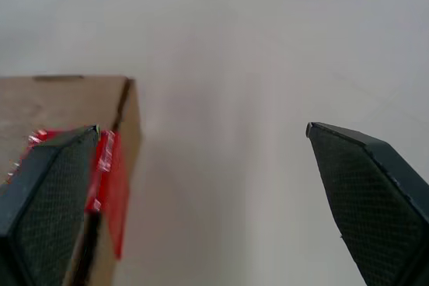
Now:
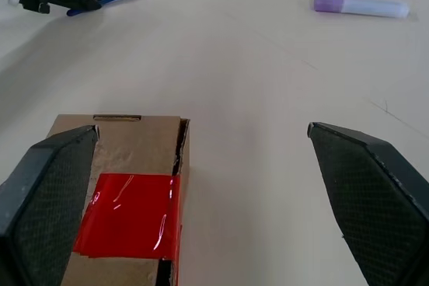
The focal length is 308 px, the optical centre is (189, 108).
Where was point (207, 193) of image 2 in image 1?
[159, 160]
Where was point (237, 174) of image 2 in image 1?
[191, 141]
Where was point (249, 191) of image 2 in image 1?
[202, 157]
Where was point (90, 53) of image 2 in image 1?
[46, 27]
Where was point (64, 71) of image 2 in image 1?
[17, 44]
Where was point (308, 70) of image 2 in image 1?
[270, 41]
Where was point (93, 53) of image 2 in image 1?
[50, 27]
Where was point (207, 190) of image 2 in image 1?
[160, 157]
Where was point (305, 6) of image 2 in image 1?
out of view
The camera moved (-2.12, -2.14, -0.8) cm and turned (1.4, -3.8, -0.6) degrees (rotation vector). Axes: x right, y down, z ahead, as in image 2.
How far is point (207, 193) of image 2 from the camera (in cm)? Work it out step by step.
Same point in image 1: (159, 160)
Lens distortion: small
Corrected for the turn = (159, 160) rotated by (-1.4, 3.8, 0.6) degrees = (179, 167)
Shift in x = 179 - 207 = -28 px
Pixels from centre = 179 - 189 = -10 px
Depth = (focal length * move right - pixels from centre * move ahead) / shift = (308 * (-2.12) - (-10) * (-0.8)) / (-28) = (-652.96 - 8) / (-28) = -660.96 / (-28) = 23.6 cm
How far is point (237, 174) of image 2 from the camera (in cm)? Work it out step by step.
Same point in image 1: (191, 141)
Lens distortion: small
Corrected for the turn = (191, 141) rotated by (-1.4, 3.8, 0.6) degrees = (211, 149)
Shift in x = 211 - 237 = -26 px
Pixels from centre = 211 - 189 = 22 px
Depth = (focal length * move right - pixels from centre * move ahead) / shift = (308 * (-2.12) - 22 * (-0.8)) / (-26) = (-652.96 - (-17.6)) / (-26) = -635.36 / (-26) = 24.4 cm
